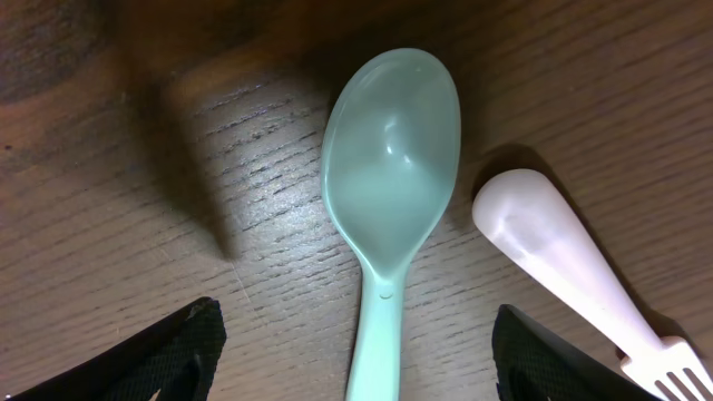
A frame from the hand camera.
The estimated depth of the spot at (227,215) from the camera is 98 mm.
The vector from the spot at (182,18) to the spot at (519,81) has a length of 75 mm.
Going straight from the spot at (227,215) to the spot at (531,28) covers 86 mm.
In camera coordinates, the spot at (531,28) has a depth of 78 mm.
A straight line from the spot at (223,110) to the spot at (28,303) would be 91 mm long.
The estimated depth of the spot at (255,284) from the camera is 112 mm.
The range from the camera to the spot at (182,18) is 72 mm.
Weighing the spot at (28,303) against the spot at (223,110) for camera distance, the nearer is the spot at (223,110).
